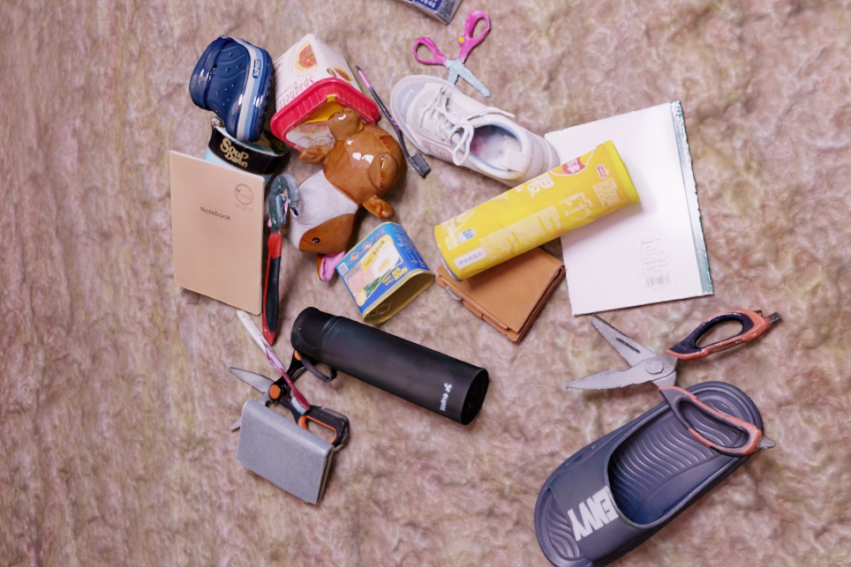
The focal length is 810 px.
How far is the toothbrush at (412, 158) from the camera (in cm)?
103.4
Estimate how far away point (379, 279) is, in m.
0.97
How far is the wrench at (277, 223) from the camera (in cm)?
102.5
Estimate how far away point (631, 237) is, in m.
0.86
